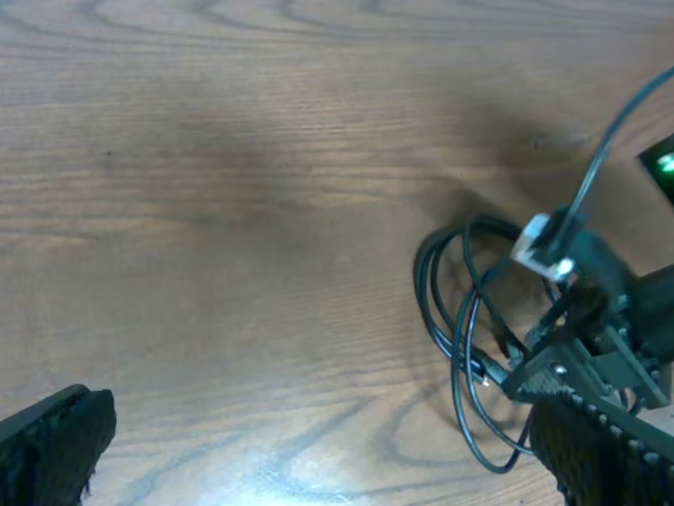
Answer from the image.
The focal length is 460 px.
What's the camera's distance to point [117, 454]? 33.9 centimetres
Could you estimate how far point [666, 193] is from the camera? 27.4 centimetres
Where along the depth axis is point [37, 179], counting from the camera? 39.1 centimetres
